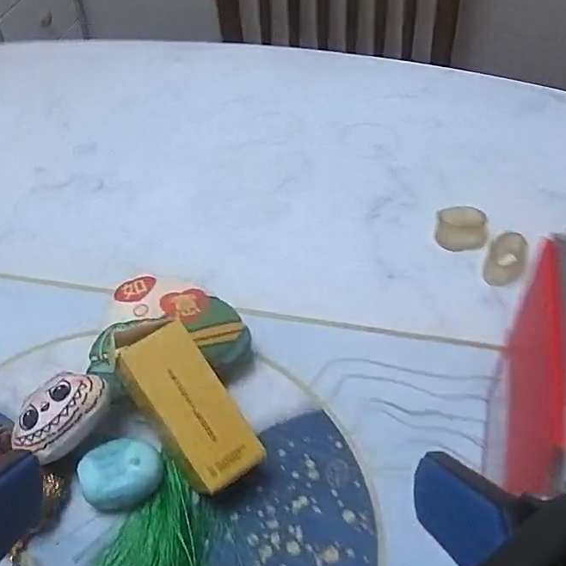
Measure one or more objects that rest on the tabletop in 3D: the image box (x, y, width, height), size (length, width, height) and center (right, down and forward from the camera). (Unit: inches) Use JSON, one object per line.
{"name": "tape roll", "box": [434, 206, 54, 46], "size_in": [1.2, 0.8, 0.6], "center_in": [4.3, -1.3, 15.1]}

